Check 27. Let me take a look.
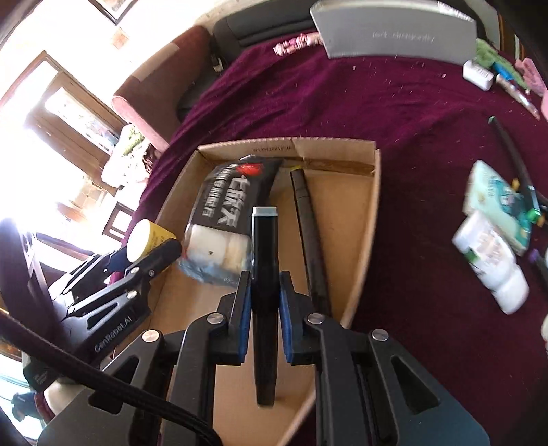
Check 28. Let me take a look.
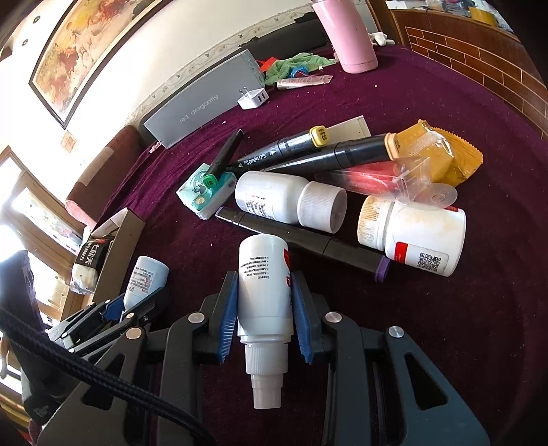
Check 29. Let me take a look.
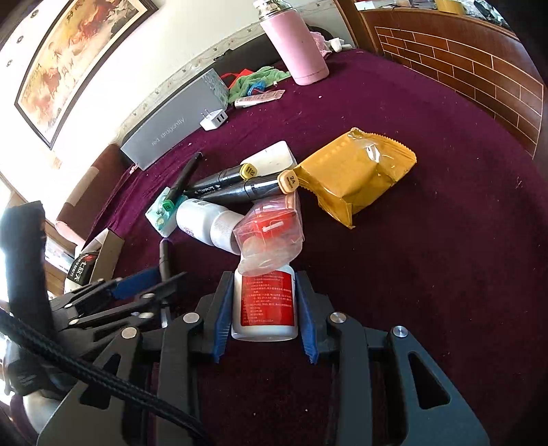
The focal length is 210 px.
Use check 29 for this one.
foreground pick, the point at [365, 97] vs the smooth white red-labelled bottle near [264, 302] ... The smooth white red-labelled bottle near [264, 302].
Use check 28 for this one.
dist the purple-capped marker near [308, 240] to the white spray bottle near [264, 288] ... 41 mm.
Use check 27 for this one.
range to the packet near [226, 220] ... 165 mm.
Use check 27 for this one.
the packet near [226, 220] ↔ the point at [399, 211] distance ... 140 mm.
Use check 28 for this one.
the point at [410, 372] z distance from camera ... 46 mm.
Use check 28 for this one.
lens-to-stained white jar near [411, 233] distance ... 77 mm.
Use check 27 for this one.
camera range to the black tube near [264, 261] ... 108 mm.
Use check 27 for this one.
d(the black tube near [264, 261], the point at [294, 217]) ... 80 mm.
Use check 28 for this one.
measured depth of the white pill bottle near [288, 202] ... 128 mm.
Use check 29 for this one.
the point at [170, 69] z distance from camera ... 1183 mm.
